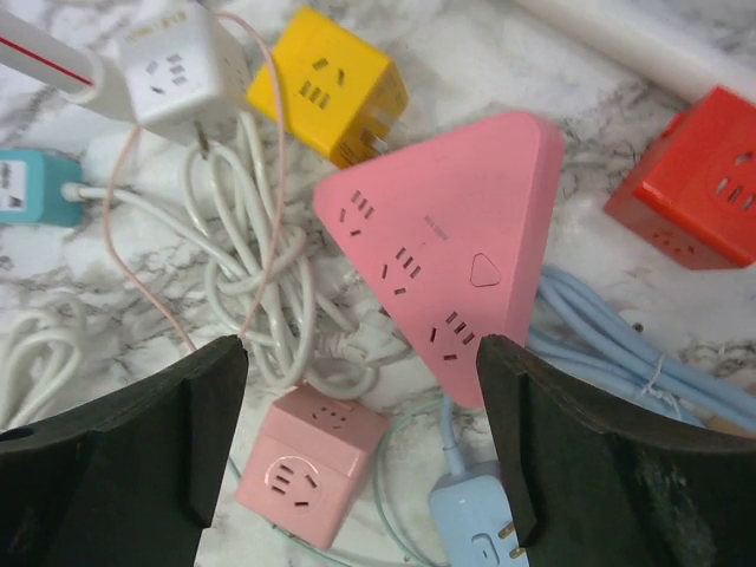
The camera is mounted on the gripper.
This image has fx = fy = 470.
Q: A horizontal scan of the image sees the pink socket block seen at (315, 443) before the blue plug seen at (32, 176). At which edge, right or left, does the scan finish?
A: Left.
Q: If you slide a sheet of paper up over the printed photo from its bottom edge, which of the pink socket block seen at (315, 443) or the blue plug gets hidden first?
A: The pink socket block.
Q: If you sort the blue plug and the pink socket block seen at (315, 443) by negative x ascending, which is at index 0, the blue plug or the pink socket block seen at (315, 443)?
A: The pink socket block.
